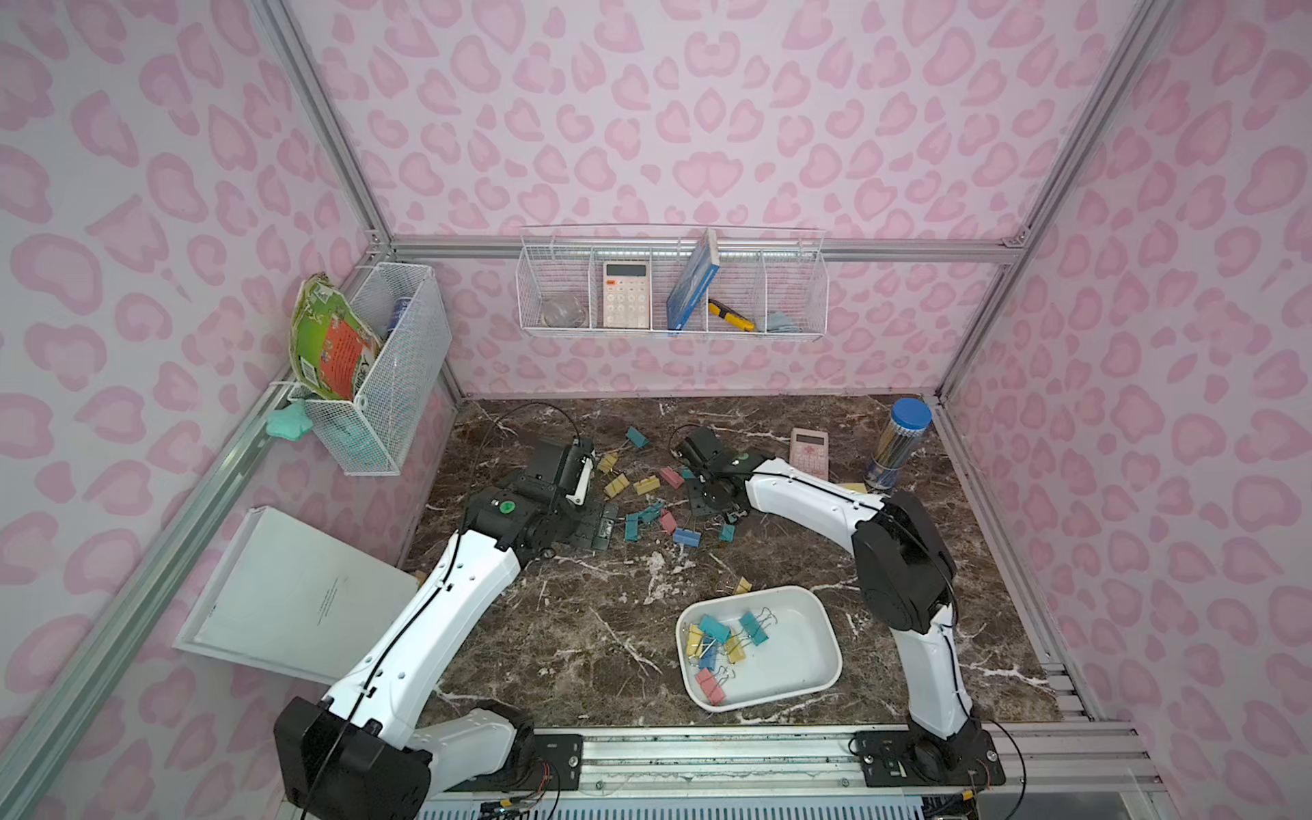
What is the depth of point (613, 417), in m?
1.193
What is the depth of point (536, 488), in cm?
58.1
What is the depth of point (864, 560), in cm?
53.7
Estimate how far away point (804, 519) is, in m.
0.626
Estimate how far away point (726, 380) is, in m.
1.246
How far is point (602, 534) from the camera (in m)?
0.714
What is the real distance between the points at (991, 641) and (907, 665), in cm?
35.7
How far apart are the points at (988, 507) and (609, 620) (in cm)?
81.2
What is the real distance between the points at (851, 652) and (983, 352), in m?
0.731
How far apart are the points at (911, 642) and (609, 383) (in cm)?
88.5
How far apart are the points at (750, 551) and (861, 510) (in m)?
0.426
